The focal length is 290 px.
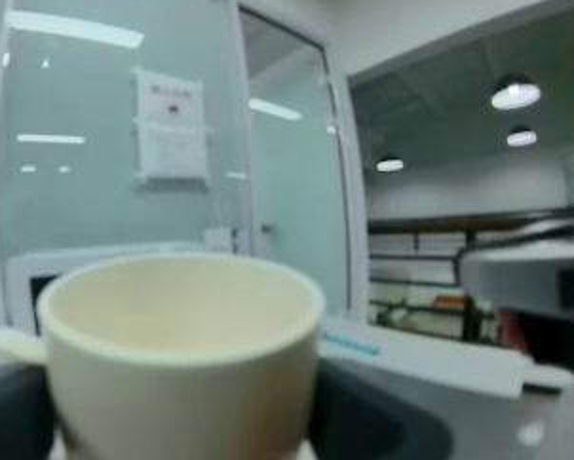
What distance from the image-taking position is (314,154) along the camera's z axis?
82.74 inches

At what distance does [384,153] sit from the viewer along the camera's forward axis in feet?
19.787

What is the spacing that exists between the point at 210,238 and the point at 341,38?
206.3 cm

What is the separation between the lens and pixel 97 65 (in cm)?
82.1

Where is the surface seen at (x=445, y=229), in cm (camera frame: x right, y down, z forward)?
(112.1, -0.3, 207.4)

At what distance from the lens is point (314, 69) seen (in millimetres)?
2066

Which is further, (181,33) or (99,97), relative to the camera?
(181,33)

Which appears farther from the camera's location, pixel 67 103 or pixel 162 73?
pixel 162 73

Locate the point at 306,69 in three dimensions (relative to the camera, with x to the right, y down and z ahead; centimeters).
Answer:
(20.6, -117.6, 204.4)

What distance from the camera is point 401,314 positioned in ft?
7.770

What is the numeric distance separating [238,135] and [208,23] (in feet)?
2.021

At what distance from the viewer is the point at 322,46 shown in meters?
2.018

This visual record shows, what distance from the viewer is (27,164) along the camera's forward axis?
2.119 ft

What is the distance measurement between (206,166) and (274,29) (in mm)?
1214

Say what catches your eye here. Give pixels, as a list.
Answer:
- cup (179, 400)

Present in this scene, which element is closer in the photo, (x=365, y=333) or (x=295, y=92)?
(x=365, y=333)

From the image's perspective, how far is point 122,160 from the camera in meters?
0.901

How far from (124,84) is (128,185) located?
1.357 ft
